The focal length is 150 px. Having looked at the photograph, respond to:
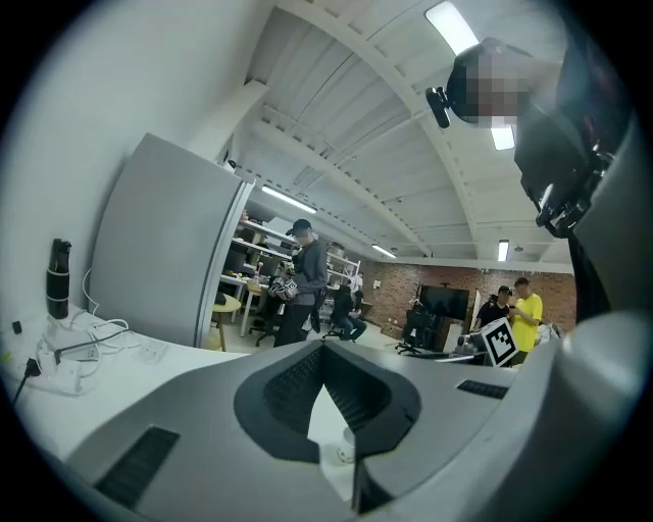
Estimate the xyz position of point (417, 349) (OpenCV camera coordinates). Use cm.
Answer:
(211.4, 204.2, 304.8)

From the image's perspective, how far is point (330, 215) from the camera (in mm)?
3899

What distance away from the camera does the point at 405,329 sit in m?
2.900

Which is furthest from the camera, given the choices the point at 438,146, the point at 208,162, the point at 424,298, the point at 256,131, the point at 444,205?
the point at 424,298

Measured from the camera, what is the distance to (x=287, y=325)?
1.392 metres

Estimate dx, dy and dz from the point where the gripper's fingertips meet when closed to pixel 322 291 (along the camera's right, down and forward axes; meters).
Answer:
(-0.047, 0.227, 1.353)

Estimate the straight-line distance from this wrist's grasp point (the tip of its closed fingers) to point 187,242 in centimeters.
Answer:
68.7

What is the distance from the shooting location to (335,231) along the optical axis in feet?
13.663

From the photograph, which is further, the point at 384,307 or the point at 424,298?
the point at 384,307

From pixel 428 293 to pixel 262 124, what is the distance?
4.726m

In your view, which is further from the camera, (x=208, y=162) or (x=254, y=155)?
(x=254, y=155)

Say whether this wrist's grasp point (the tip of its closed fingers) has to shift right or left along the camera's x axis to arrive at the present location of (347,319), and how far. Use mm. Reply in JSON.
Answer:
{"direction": "right", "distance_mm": 365}

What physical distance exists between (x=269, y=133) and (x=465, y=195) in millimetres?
2814

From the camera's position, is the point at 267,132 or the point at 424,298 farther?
the point at 424,298

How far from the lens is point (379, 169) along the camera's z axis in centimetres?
204.9

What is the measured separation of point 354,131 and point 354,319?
2.956m

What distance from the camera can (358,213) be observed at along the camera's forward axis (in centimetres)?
350.7

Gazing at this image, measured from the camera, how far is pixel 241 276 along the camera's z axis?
2691 mm

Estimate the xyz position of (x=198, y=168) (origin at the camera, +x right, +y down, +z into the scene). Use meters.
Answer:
(-0.528, -0.384, 0.474)

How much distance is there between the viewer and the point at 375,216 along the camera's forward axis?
11.156 feet

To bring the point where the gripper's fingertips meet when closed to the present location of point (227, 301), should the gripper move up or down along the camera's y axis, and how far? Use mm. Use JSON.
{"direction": "down", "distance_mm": 321}

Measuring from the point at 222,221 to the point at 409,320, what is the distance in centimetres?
341.8

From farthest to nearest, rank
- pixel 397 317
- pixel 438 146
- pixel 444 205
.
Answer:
pixel 397 317 → pixel 444 205 → pixel 438 146

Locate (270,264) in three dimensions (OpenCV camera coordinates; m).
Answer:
(-1.004, 0.050, 2.690)

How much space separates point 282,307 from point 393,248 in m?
3.430

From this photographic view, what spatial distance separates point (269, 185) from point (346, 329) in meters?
3.398

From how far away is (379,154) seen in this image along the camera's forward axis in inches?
70.05
